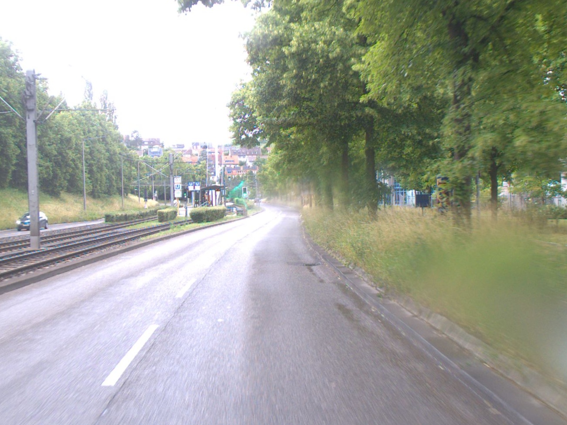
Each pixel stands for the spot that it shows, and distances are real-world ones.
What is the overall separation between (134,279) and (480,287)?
8.68 metres

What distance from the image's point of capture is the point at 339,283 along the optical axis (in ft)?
47.9

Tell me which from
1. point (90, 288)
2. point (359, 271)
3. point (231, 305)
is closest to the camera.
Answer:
point (231, 305)

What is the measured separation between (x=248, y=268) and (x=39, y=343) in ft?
32.4

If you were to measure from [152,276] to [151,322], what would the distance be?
244 inches

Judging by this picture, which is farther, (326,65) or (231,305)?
(326,65)

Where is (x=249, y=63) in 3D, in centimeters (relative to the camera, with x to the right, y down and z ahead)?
(-95, -399, 1985)

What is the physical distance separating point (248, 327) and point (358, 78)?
12.1 metres

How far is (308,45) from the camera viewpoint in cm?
1823

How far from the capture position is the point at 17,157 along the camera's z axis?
73879 millimetres

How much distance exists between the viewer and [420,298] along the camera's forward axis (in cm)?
947

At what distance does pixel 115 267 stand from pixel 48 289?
473 cm

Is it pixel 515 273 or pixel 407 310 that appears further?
pixel 407 310

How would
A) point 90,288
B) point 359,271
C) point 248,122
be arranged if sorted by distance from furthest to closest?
point 248,122 → point 359,271 → point 90,288

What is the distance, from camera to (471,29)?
449 inches

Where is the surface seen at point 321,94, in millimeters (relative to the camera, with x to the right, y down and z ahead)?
(1146, -3372, 21118)

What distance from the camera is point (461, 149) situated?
12.6 meters

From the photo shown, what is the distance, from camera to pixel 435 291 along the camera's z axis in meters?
9.31

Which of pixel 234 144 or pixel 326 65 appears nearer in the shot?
pixel 326 65

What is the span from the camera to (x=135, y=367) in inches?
269

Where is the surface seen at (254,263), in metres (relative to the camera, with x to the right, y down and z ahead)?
(-0.81, 1.33, 19.44)

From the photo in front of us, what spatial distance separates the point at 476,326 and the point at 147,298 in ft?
19.3

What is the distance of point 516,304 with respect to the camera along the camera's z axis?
6924 mm
